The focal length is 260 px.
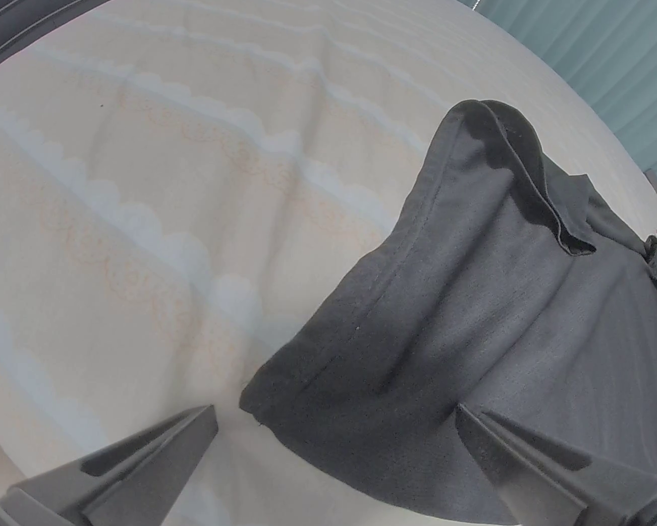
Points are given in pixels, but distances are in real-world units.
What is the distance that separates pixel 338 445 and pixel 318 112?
17.1 cm

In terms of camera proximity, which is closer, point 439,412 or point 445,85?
point 439,412

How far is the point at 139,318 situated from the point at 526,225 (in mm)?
218

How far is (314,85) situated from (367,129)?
1.96 inches

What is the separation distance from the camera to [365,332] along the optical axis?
0.322 feet

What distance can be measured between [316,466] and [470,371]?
7.4 cm

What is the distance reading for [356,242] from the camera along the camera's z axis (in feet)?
0.39

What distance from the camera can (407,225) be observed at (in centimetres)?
13.0

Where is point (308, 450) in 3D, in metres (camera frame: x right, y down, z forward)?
(-0.007, 0.064, 0.077)

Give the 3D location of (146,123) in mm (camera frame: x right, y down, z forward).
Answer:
(-99, -77, 117)

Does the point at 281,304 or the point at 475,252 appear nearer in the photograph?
the point at 281,304

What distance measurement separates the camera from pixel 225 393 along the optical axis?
0.08m

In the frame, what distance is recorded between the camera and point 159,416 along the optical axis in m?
0.07

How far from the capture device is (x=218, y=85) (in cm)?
14.1

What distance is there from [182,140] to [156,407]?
122 millimetres

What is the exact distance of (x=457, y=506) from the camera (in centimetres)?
7.6

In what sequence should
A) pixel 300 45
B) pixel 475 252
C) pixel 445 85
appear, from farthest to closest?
pixel 445 85 → pixel 300 45 → pixel 475 252

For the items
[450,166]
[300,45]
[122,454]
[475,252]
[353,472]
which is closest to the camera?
[122,454]

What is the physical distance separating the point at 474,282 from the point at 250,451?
0.402 feet

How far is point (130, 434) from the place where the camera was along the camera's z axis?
0.07m

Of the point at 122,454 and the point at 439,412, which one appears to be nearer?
the point at 122,454

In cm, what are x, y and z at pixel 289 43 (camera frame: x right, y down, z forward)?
(-3.3, -18.3, 18.1)

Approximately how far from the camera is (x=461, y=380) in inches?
3.79
